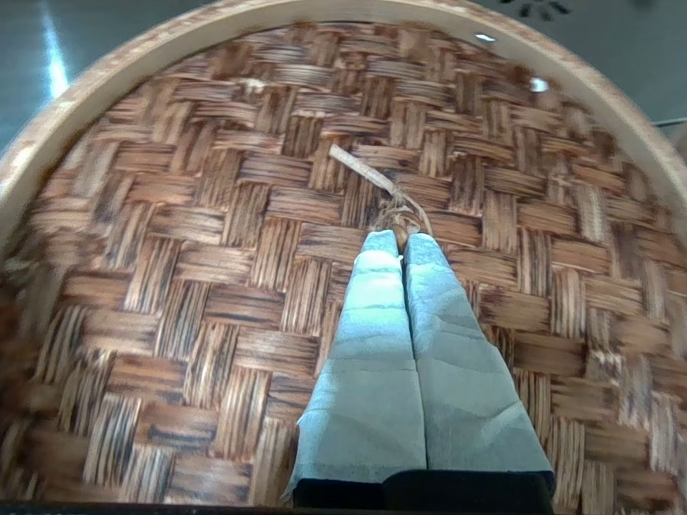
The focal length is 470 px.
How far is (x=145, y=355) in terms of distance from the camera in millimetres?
158

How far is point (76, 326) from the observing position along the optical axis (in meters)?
0.160

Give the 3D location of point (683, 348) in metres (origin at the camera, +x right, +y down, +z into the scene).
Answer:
(0.123, 0.033, 0.161)

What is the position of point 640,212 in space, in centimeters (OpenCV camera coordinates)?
(11.9, -1.8, 18.0)

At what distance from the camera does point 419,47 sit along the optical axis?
8.17 inches

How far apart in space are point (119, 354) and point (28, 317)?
35 mm

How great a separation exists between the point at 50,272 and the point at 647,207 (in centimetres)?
22.8

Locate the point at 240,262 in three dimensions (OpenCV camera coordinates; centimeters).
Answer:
(-3.8, 0.2, 17.3)

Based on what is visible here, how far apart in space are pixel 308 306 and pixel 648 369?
4.82 inches

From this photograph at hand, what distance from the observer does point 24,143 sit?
182 millimetres

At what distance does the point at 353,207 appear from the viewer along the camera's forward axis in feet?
0.594

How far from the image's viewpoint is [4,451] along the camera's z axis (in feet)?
0.486

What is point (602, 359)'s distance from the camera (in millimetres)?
160

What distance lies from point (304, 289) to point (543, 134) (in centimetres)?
12.0

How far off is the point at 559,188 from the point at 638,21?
1.166 ft

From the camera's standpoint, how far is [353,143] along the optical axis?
19.1 centimetres

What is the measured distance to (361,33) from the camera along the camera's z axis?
0.688 ft

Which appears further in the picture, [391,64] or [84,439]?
[391,64]
